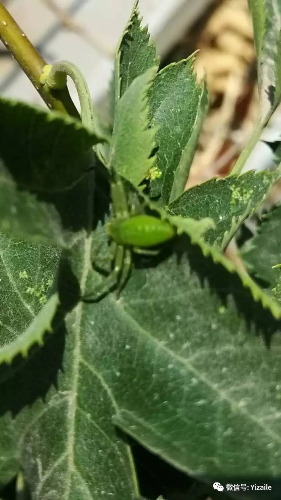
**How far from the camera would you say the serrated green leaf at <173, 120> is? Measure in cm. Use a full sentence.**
The serrated green leaf at <173, 120> appears at a camera distance of 9.4cm.

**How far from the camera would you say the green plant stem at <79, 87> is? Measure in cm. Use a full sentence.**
The green plant stem at <79, 87> appears at a camera distance of 7.9cm.

